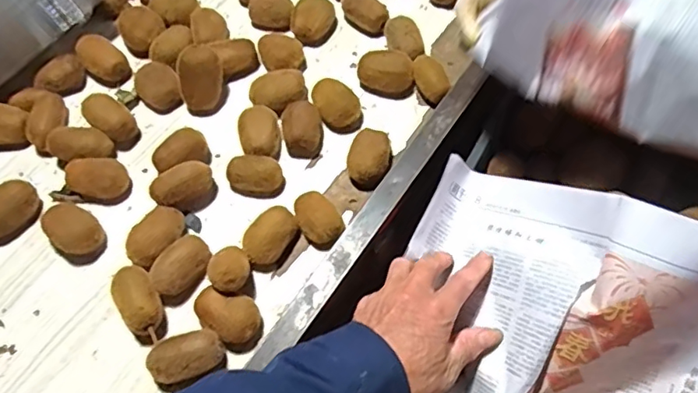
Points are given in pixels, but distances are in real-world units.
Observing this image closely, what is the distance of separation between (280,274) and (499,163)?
0.27 meters

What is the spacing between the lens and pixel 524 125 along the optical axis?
62.5 centimetres

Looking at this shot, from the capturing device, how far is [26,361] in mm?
613

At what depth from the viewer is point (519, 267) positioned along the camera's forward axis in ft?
1.55

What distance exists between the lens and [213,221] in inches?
26.14

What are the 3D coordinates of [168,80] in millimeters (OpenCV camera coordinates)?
(-235, -151, 738)

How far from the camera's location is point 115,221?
677mm

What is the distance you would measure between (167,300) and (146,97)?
0.980 ft

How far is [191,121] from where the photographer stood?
29.80 inches

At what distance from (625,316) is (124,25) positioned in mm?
771

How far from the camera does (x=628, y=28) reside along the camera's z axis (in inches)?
17.99

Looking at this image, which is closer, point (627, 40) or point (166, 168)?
point (627, 40)

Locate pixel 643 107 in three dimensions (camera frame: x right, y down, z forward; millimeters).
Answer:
(259, -78, 479)

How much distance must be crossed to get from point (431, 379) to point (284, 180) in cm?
32.5

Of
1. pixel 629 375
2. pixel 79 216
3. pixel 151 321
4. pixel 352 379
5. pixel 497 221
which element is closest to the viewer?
pixel 352 379

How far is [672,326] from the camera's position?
415 millimetres

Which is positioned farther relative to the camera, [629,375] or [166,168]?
[166,168]

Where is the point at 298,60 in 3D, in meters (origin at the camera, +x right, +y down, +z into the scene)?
(-0.067, -0.182, 0.751)

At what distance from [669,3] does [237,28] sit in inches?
22.90

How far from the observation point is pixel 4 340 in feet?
2.06

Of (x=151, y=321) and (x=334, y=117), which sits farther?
(x=334, y=117)

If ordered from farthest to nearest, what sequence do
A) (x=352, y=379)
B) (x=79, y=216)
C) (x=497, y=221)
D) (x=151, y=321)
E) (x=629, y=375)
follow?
(x=79, y=216) > (x=151, y=321) > (x=497, y=221) > (x=629, y=375) > (x=352, y=379)

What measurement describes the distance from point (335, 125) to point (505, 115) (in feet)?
0.67
